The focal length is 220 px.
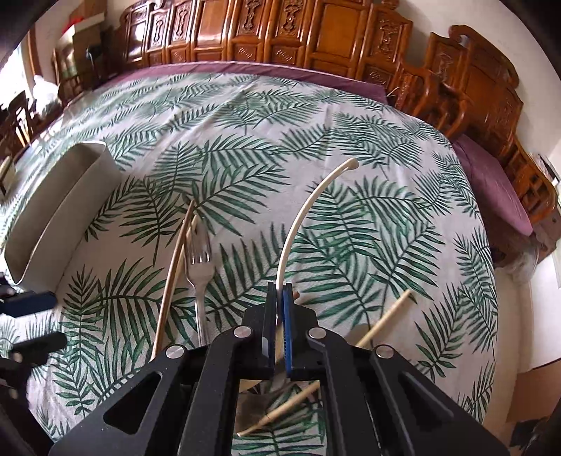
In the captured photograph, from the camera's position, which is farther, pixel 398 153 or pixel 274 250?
pixel 398 153

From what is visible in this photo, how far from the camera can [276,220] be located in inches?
8.17

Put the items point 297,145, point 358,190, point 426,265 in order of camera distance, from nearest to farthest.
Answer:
1. point 426,265
2. point 358,190
3. point 297,145

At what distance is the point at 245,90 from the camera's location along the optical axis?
37.0cm

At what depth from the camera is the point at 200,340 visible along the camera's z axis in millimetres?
144

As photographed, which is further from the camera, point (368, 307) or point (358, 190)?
point (358, 190)

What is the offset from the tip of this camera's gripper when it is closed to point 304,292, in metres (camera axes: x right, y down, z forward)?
(0.020, 0.009, 0.044)

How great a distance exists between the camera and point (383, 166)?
0.270 meters

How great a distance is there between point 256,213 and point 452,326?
0.240 metres

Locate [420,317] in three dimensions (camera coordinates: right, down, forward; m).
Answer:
(0.136, 0.077, 0.164)

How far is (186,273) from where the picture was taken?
0.170 meters

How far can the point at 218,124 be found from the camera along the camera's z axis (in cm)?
29.2

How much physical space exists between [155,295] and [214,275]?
57mm

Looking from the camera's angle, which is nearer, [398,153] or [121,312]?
[121,312]

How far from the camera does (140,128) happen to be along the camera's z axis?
0.953ft

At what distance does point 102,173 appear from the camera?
0.604 ft

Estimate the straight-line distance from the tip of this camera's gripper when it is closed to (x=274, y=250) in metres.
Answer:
0.066

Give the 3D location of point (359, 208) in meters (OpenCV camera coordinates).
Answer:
(0.088, -0.032, 0.224)

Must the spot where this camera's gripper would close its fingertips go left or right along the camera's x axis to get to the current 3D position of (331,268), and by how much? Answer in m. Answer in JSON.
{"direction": "right", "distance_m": 0.045}

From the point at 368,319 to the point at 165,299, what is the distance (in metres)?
0.169

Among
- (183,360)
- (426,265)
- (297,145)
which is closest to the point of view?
(183,360)

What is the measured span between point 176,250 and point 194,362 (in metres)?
0.129

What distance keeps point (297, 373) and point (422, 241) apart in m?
0.217

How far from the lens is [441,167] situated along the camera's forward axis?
0.979ft

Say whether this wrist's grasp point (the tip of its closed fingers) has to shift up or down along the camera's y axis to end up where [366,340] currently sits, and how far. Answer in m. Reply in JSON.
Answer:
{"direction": "down", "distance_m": 0.048}

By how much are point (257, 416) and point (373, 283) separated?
0.149 metres

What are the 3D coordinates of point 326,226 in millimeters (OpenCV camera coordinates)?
(47, -11, 209)
